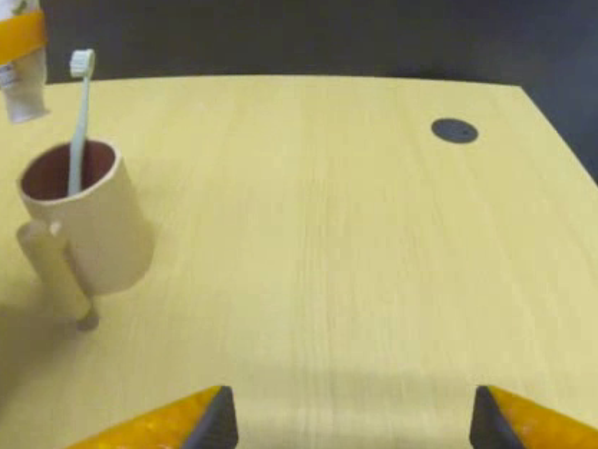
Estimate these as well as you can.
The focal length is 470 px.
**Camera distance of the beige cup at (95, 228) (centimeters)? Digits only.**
29.3

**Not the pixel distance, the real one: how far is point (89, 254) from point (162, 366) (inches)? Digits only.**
4.0

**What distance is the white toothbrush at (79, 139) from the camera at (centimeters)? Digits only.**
29.8

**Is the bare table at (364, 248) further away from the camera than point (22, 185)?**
yes

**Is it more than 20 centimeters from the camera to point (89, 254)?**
yes

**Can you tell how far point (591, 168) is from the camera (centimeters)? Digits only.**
61.5

